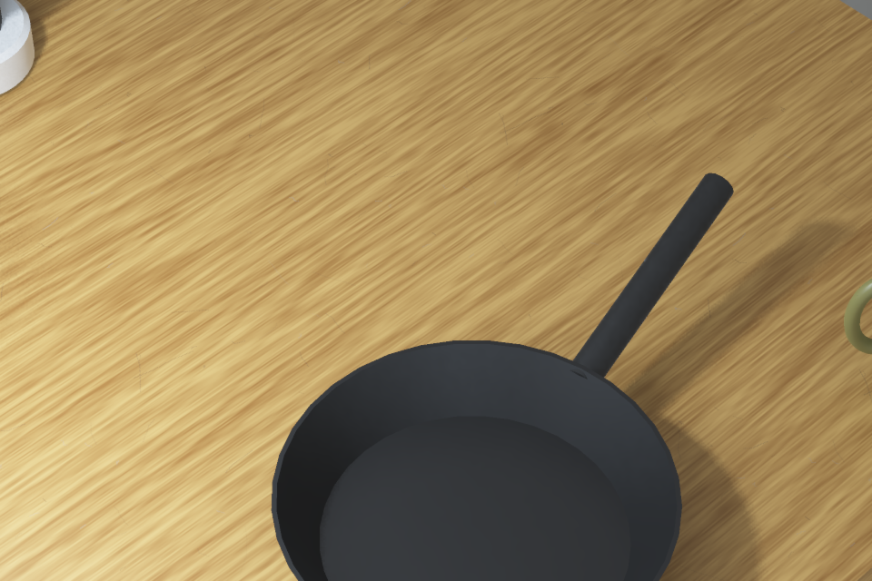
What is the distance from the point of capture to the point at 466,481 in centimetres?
146.8

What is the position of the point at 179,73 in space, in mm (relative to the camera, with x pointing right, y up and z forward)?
(-183, 155, 1718)

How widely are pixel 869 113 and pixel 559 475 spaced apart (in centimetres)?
40.0

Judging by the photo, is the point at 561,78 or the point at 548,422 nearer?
the point at 548,422

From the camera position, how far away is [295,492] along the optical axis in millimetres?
1429

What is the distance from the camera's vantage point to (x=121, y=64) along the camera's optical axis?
1.724 m

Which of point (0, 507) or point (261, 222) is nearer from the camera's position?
point (0, 507)

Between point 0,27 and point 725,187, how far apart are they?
1.727 ft

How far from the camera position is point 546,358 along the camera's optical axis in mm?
1484

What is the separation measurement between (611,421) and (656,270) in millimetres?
107

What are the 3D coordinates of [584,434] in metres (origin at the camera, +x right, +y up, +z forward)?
(0.091, -0.088, 1.482)

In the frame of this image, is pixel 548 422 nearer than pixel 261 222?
Yes

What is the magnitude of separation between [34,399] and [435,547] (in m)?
0.277

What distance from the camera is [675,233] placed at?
1.525m

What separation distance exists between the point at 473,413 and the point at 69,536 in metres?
0.260

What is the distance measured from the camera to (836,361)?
1.541 m

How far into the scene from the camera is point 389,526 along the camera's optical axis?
144.5 centimetres

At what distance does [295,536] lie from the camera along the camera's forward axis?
1.407 meters

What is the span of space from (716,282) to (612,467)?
18.1 centimetres

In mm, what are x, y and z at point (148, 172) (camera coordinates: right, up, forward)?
(-197, 81, 1651)

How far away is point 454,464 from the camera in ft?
4.845
